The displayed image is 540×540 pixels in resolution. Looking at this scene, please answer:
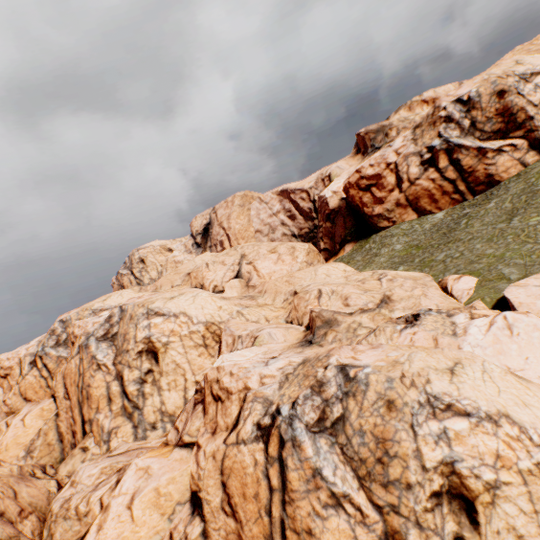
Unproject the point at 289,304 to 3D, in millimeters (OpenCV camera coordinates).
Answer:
(2109, 3739, 31960)

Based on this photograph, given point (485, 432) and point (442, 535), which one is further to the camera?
point (485, 432)

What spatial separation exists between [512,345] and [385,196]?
3816 cm

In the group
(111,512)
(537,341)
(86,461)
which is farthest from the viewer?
(86,461)

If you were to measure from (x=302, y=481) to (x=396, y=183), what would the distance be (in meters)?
45.6

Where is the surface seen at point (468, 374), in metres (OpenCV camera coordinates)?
(7.27, 3.85, 10.75)

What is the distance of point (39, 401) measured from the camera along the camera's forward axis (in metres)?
40.1

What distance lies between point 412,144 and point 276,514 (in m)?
49.4

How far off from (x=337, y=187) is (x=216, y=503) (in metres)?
57.0

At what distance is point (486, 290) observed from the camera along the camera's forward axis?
21632 millimetres

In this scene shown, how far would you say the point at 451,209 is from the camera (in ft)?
137

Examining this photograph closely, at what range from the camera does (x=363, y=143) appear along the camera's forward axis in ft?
223

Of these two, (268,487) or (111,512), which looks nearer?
(268,487)

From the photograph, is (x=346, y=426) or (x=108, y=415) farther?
(x=108, y=415)

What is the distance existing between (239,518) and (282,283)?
2830cm

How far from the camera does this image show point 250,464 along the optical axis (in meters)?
12.0

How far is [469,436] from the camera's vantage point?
917cm

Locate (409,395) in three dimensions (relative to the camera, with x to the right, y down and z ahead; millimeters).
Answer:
(4759, 4308, 10079)

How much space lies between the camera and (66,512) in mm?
17097

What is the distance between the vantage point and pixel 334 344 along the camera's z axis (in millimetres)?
19706

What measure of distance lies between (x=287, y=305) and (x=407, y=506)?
78.5ft

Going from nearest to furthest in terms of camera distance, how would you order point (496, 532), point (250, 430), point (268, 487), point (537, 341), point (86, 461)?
point (496, 532) < point (268, 487) < point (250, 430) < point (537, 341) < point (86, 461)

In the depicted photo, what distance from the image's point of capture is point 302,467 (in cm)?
1026
